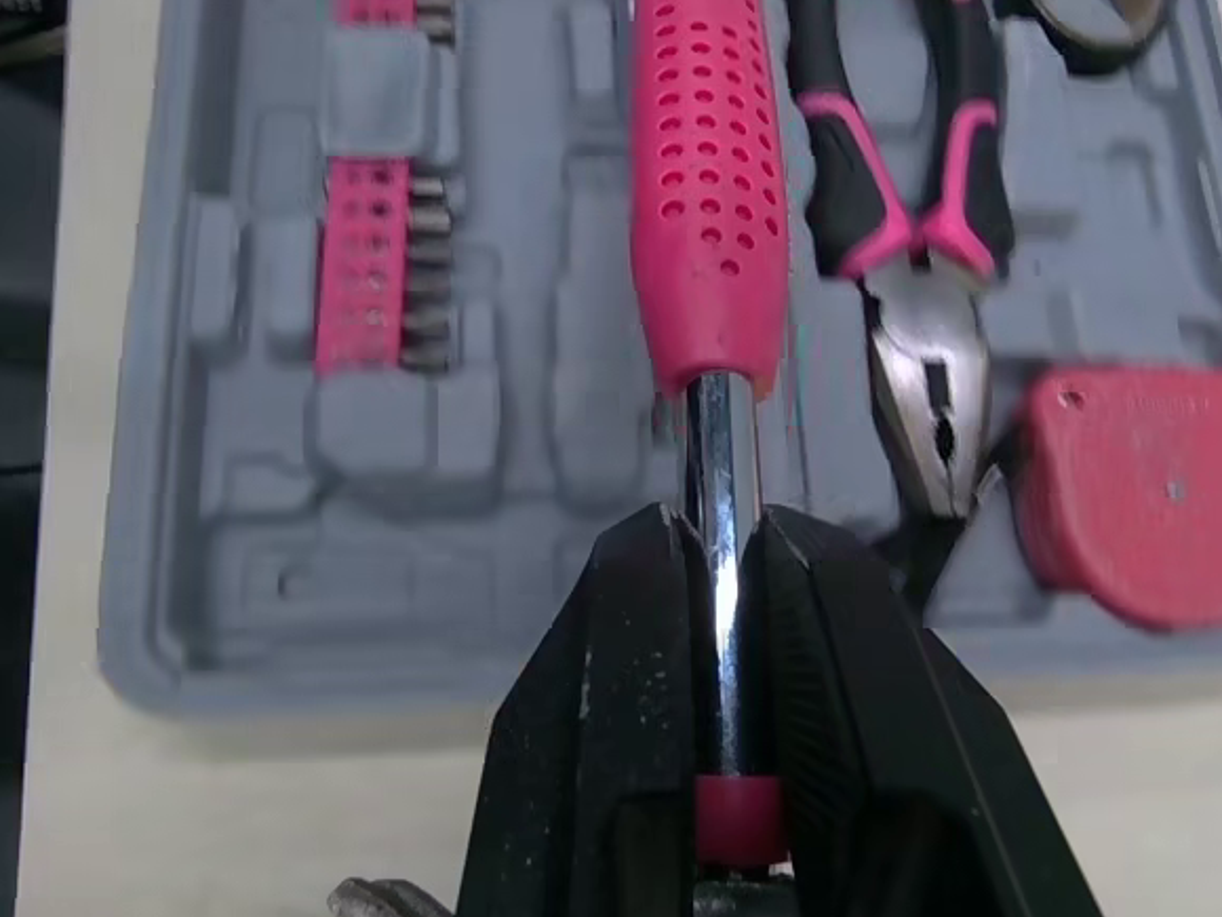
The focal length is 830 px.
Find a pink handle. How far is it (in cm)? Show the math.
Position in the image: (706, 239)
Endpoints: (635, 173), (782, 173)
Size in the image = 782 - 635 = 147 px
Real size ≈ 2.0 cm
Depth = focal length * real size / size in the image = 830 * 2.0 / 147 = 11.3 cm
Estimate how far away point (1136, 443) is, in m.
0.17
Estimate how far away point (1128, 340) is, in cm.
18.4
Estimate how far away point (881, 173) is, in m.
0.18
